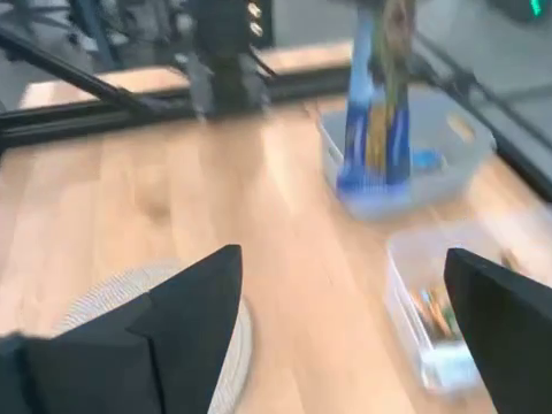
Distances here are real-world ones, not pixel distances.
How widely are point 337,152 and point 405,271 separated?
0.522 feet

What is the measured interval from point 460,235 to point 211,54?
43.8cm

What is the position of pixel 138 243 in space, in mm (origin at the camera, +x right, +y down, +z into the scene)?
(-163, 43, 461)

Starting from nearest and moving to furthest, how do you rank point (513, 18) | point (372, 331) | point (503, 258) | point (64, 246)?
point (372, 331) → point (503, 258) → point (64, 246) → point (513, 18)

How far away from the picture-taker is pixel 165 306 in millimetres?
71

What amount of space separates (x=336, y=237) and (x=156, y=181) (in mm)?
260

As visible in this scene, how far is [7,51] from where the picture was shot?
514mm

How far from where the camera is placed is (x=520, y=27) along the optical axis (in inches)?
107.80

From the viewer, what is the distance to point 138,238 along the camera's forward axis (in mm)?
465

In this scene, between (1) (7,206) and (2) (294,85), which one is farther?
(2) (294,85)

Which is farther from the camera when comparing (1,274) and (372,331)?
(1,274)

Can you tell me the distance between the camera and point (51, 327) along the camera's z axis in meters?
0.392

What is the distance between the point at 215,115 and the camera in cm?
61.8

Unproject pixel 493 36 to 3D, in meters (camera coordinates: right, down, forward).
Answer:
(1.639, -1.286, 2.653)

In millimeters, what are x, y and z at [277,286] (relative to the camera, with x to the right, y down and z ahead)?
(3, 87, 411)

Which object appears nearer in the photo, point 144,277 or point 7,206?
point 144,277

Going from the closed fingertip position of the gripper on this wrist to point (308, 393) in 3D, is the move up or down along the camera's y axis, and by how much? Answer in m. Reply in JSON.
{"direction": "down", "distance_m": 0.151}

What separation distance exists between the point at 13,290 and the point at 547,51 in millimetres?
3249

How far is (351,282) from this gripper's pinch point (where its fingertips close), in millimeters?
315

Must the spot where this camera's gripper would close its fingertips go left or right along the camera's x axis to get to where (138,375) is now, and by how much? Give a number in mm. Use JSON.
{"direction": "left", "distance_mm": 41}

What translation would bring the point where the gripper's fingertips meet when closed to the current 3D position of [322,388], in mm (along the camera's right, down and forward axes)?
(23, 147, 229)

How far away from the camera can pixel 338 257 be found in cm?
43.2

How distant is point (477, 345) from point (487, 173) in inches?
20.00

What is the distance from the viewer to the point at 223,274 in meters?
0.097

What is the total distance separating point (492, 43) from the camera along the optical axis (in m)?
2.576

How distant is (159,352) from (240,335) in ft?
1.048

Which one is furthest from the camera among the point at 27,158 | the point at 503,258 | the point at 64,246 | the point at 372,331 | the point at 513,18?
the point at 513,18
